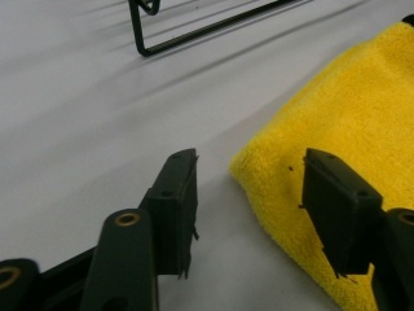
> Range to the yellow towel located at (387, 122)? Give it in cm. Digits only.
14.0
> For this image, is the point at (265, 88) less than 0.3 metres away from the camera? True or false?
true
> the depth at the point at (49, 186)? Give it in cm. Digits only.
12.3
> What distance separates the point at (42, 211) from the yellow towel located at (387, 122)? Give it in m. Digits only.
0.168
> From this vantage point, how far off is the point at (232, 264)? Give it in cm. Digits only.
11.4
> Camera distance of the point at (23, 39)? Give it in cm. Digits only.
16.2
